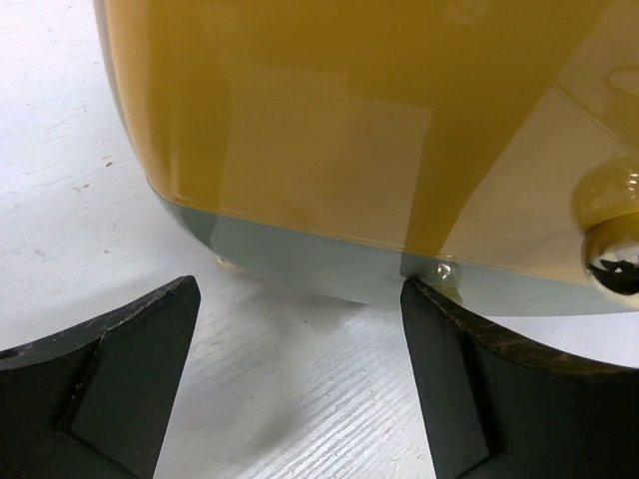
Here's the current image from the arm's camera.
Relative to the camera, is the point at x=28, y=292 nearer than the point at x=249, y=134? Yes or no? no
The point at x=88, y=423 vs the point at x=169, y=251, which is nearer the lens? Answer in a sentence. The point at x=88, y=423 is the nearer one.
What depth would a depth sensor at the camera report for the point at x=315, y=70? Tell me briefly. 72 mm.
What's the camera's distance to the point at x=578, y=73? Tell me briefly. Depth: 67 mm.
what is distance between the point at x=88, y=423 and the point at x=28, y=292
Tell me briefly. Close to 116 mm.
